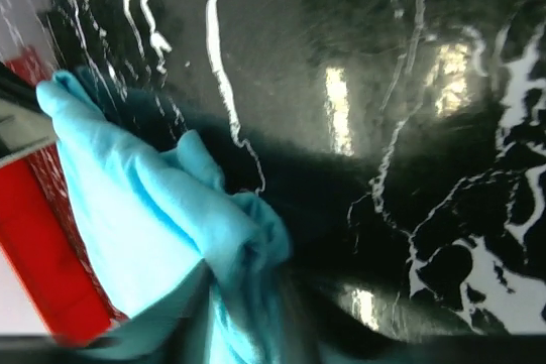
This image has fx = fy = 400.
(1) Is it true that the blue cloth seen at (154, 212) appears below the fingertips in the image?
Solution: no
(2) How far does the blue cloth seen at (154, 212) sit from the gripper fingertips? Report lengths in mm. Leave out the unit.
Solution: 44
